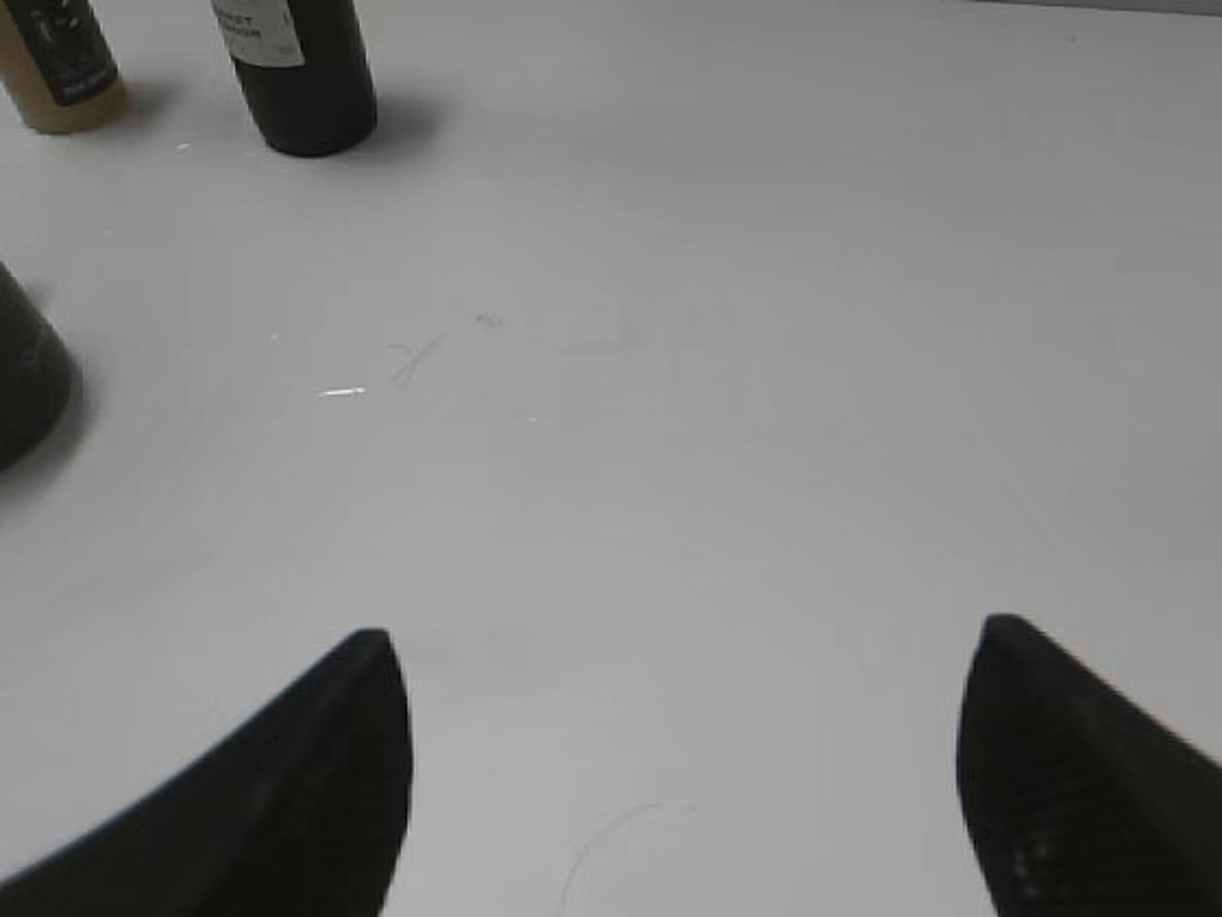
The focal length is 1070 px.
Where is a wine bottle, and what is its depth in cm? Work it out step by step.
Position in the image: (295, 75)
Edge pixels: (240, 85), (365, 54)
Size in pixels = √((365 - 240)² + (85 - 54)²) = 129 px
Actual size ≈ 5.8 cm
Distance = focal length × actual size / size in pixels = 1070 × 5.8 / 129 = 48.1 cm
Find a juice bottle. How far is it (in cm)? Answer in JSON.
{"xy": [55, 66], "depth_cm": 50.6}
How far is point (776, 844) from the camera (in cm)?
31.5
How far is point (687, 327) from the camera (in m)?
0.449
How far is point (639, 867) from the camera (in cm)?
31.0
